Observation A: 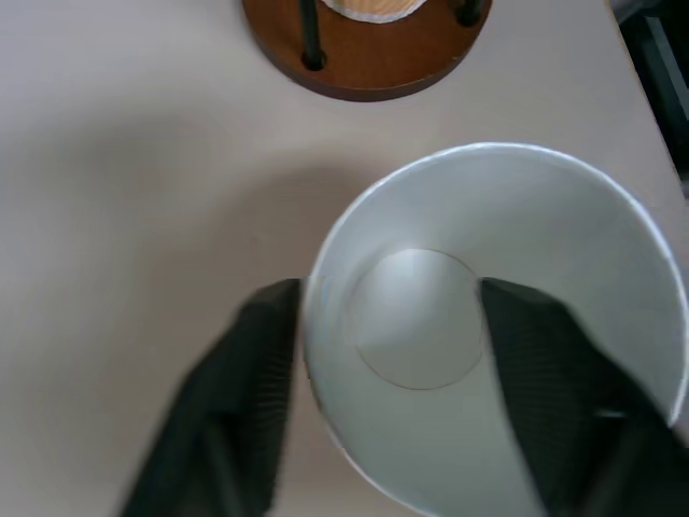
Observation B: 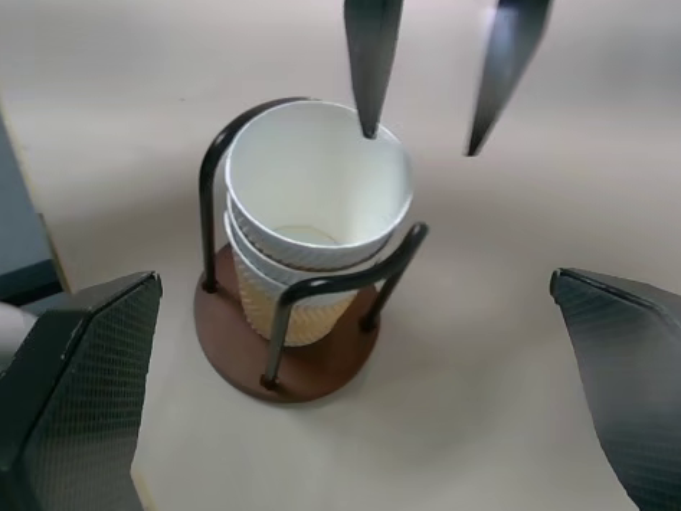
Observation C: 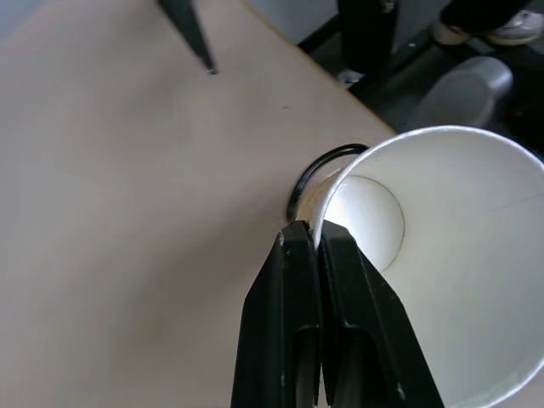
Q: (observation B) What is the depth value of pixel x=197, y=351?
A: 301 millimetres
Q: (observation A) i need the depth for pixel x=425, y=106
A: 174 millimetres
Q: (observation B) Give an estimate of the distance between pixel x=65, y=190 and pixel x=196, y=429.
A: 168 millimetres
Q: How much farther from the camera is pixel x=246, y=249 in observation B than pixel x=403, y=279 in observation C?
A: 72 millimetres
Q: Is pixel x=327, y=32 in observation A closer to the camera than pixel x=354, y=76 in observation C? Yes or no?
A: Yes
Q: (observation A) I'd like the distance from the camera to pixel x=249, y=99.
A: 170 millimetres
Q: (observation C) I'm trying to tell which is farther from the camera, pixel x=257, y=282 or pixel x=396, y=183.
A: Pixel x=396, y=183
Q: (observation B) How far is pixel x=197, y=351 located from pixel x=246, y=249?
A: 104 millimetres
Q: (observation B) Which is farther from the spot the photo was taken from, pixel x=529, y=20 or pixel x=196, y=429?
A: Pixel x=196, y=429
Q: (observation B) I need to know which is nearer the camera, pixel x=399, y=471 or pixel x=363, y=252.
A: Pixel x=363, y=252
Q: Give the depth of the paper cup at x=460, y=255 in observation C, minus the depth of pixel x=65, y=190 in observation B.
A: -210 millimetres
